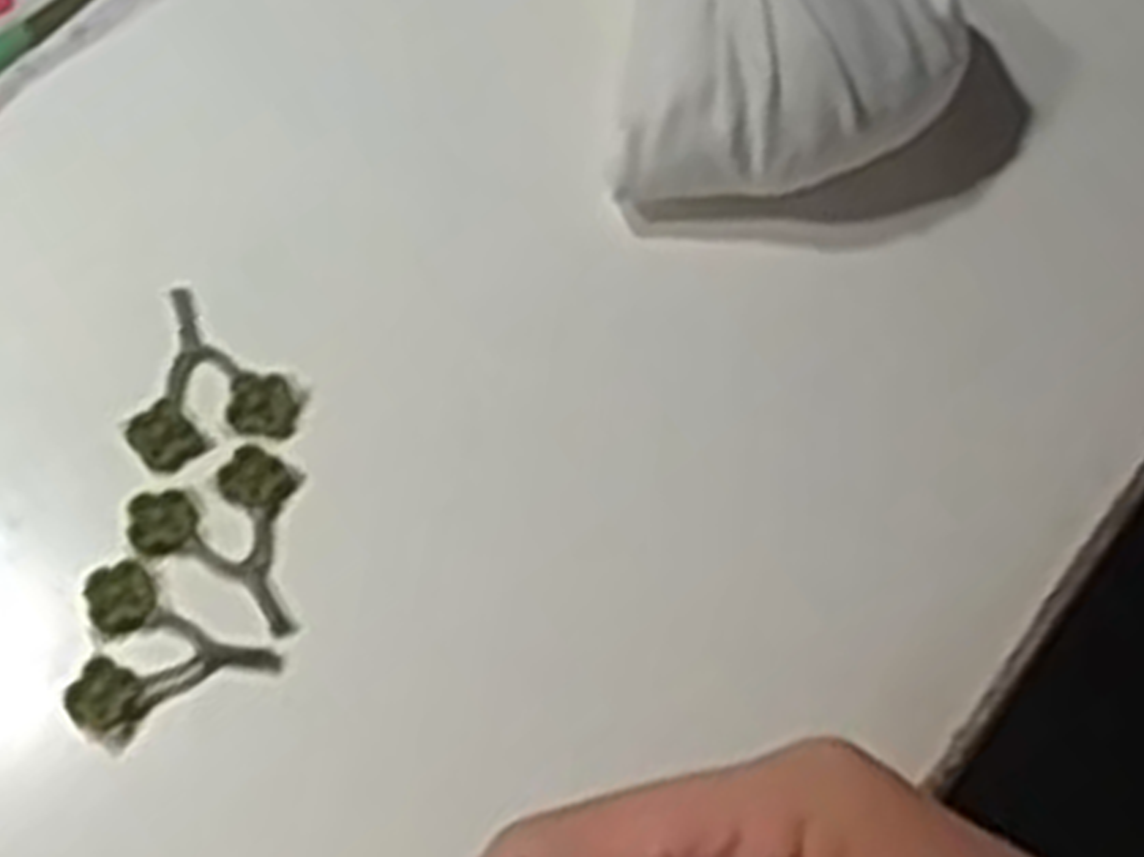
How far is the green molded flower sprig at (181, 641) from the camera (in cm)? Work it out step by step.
Endpoints: (86, 628), (294, 628)
Real size: about 4.0 cm
Size in pixels = 294 - 86 = 208 px
Focal length: about 2050 px
Depth = focal length * real size / size in pixels = 2050 * 4.0 / 208 = 39.4 cm
